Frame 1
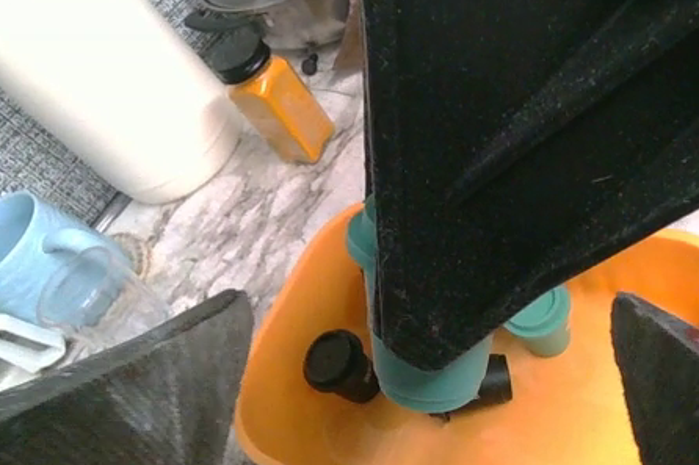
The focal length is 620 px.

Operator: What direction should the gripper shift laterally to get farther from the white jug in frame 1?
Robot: Right.
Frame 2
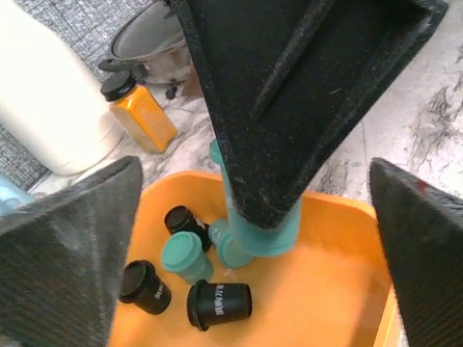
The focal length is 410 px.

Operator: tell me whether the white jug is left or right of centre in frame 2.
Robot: Left.
